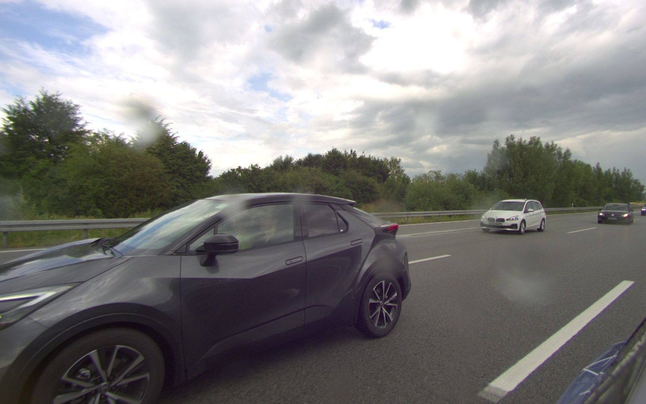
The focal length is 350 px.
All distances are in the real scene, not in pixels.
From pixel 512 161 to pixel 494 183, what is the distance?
8874 mm

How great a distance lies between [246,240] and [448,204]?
31.0 metres

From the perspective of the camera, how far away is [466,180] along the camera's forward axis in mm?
36855

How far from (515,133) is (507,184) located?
7.28 m

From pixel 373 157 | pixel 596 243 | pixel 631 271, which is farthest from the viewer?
pixel 373 157

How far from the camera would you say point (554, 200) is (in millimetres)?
53134

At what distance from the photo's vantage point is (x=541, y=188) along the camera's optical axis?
1755 inches

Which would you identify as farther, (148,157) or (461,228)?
(148,157)

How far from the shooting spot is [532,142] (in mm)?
46571

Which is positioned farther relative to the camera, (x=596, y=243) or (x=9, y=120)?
(x=9, y=120)

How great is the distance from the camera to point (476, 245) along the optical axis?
37.6ft

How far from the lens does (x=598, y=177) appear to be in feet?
217

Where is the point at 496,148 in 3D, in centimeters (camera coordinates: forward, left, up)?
(4765, -2367, 708)

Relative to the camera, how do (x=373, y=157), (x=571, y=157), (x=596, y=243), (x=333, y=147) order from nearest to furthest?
(x=596, y=243) → (x=571, y=157) → (x=333, y=147) → (x=373, y=157)

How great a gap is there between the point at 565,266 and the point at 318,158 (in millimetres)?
67187

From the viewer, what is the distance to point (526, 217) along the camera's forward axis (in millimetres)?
15952

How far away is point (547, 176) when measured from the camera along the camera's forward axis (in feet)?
144

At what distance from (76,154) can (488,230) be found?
26460 mm

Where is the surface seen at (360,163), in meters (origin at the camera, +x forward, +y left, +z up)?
(66.86, -7.24, 7.07)

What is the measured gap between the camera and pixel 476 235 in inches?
580

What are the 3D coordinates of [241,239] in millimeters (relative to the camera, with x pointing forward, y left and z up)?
(4314, 1029, -449)

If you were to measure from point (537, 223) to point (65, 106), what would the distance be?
3478cm

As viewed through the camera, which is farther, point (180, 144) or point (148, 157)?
point (180, 144)
